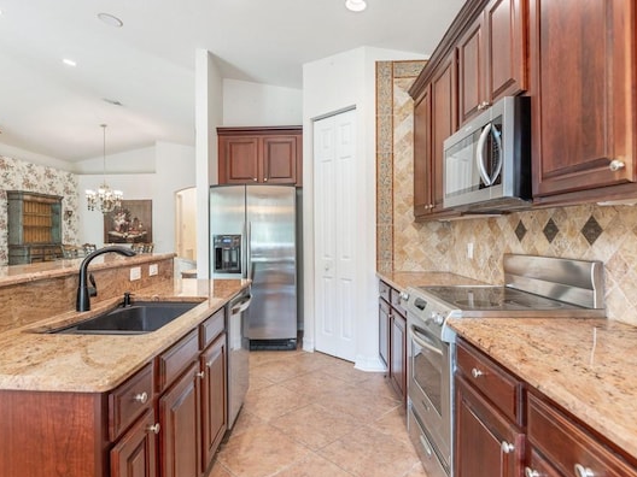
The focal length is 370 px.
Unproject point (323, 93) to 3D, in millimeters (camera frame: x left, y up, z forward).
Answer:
(-47, 1497, 3825)

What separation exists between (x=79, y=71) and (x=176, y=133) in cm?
266

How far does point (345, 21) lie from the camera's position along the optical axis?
3136 mm

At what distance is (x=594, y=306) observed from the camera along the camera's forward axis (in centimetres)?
161

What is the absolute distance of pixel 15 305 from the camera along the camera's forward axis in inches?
54.2

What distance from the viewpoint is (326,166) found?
3.85 metres

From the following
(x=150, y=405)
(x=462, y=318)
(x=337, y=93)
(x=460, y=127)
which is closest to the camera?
(x=150, y=405)

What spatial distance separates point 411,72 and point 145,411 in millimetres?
3506

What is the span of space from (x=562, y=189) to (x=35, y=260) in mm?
9146

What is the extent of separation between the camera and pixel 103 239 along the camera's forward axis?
8.95 meters

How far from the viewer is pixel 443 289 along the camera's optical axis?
2.30m

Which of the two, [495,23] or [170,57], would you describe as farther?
[170,57]

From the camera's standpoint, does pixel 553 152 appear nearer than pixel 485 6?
Yes

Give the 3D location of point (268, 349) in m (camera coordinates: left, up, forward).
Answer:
(0.56, -1.23, 4.07)

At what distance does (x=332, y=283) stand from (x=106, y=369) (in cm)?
292

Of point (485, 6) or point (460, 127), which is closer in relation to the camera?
point (485, 6)

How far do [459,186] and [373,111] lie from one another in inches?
66.2

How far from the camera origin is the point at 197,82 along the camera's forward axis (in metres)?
3.91

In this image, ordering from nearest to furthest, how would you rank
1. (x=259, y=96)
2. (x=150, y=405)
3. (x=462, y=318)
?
1. (x=150, y=405)
2. (x=462, y=318)
3. (x=259, y=96)

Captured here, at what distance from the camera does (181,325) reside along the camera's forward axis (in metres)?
1.45

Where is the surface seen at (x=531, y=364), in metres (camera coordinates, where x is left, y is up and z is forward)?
(-0.58, -0.34, 1.05)

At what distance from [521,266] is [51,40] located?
5.24 metres

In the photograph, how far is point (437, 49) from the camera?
254cm
